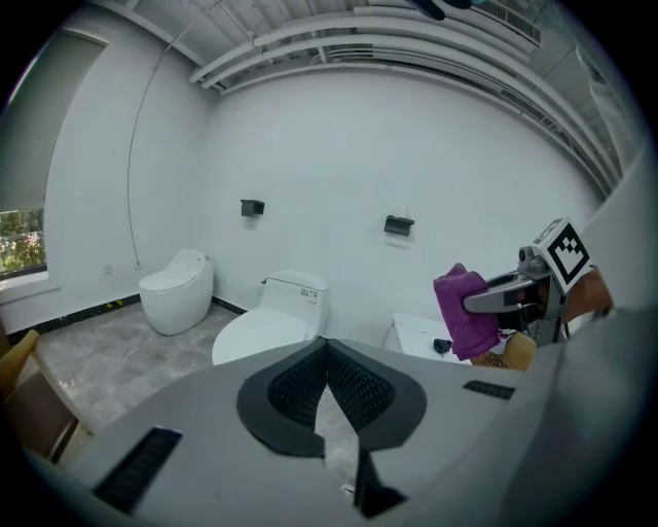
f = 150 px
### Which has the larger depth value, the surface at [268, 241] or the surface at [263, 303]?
the surface at [268, 241]

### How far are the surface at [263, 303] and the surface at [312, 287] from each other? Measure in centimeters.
33.3 centimeters

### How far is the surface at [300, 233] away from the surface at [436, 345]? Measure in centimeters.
108.9 centimeters

